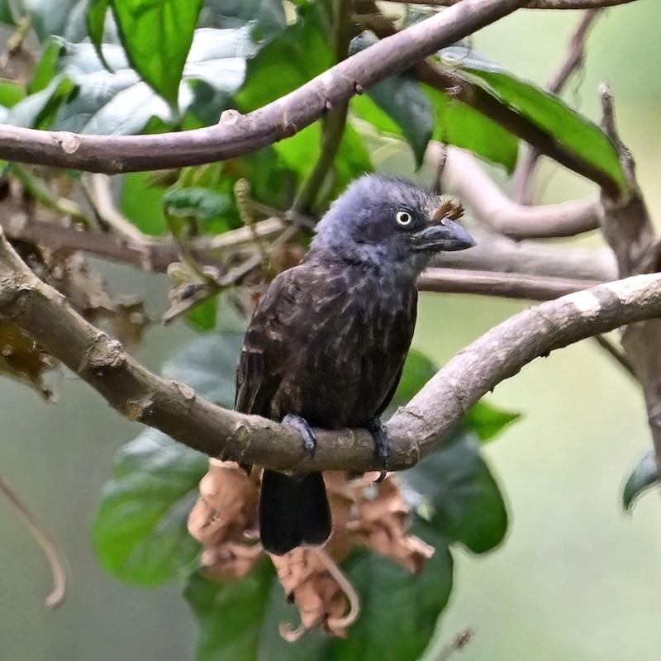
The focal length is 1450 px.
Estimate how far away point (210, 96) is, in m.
0.62
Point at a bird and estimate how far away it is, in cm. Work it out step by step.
Pixel: (339, 335)
Edge pixels: (262, 546), (398, 180)
Span in pixels = sqrt((398 - 262)^2 + (546 - 180)^2) = 390 px
True span: about 15.9 cm
Distance = focal length * true span / span in pixels = 1450 * 15.9 / 390 = 59.1 cm
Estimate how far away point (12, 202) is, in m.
0.65
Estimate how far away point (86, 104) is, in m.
0.59
